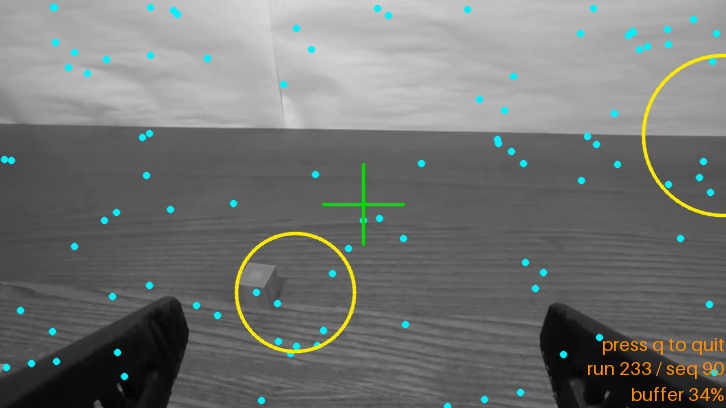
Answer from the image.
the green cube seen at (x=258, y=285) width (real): 3.6 centimetres
